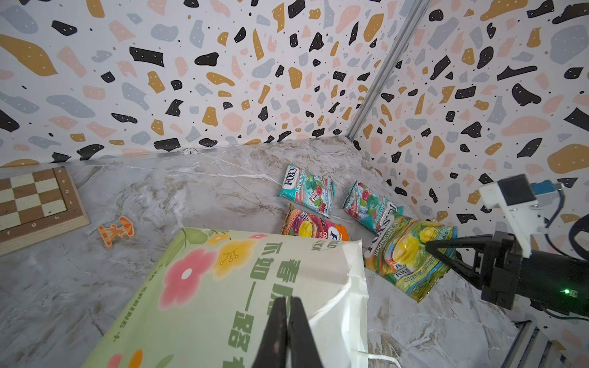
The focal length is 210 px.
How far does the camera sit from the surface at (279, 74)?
Looks like 54.5 centimeters.
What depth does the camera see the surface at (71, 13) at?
Estimated at 31.3 centimeters.
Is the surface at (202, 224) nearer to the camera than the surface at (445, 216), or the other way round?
Closer: the surface at (202, 224)
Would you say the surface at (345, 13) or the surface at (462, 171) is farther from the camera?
That would be the surface at (462, 171).
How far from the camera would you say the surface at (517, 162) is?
50.0 centimeters.
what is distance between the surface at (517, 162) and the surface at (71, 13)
Just about 91.9 centimeters.
